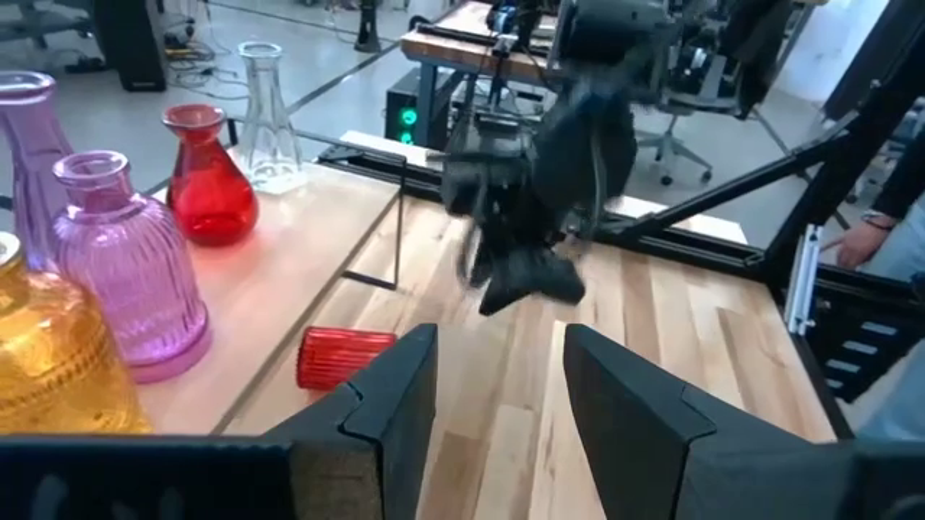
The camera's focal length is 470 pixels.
**Question:** After going 14 cm forward, am I still short of the yellow vase near x=68, y=395? (yes/no)
**Answer:** no

**Question:** Compute the distance from the fingertips to the red vase near x=210, y=192. Measure in cm. Use a full sentence.
**Answer:** From the fingertips, the distance to the red vase near x=210, y=192 comes to 33.9 cm.

**Question:** From the wrist camera view, is the yellow vase near x=68, y=395 on the gripper's left side? (yes/no)
**Answer:** yes

